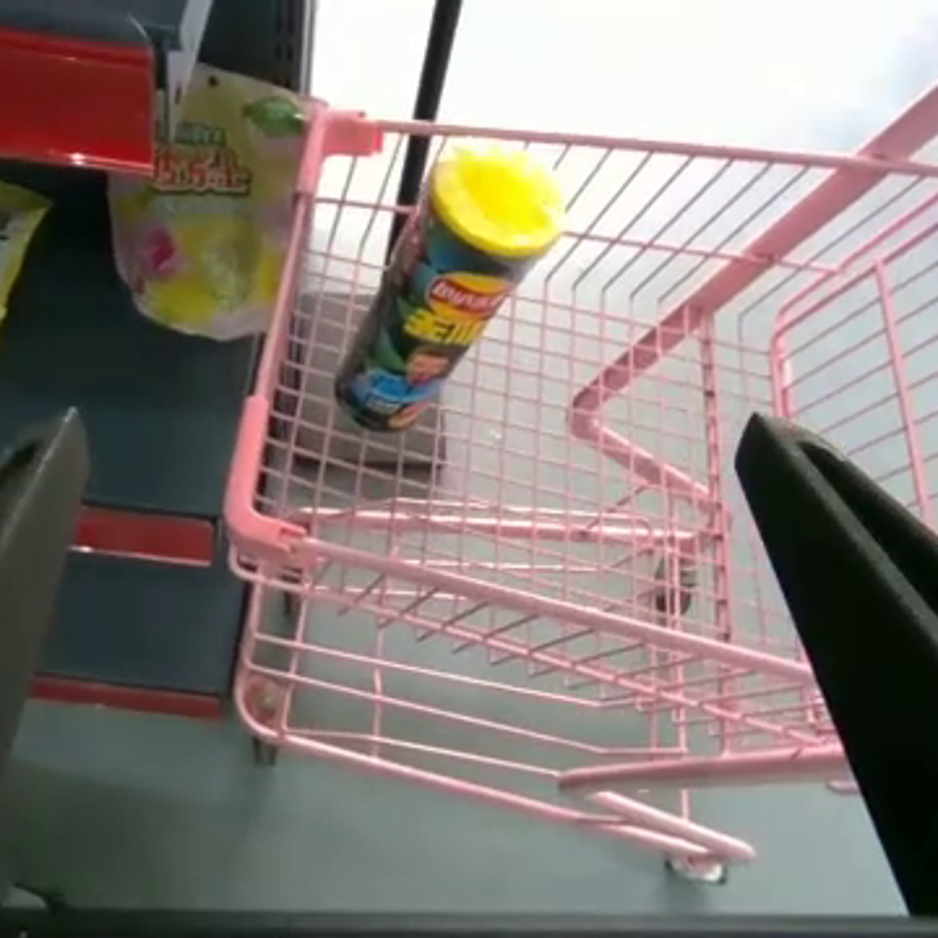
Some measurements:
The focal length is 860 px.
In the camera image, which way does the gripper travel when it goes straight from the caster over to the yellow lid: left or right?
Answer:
left
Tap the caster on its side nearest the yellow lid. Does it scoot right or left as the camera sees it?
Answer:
right
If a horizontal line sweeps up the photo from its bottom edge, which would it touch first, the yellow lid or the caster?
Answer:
the caster
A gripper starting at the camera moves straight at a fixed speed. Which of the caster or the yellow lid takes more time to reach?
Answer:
the caster
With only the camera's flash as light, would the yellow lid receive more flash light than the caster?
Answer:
yes
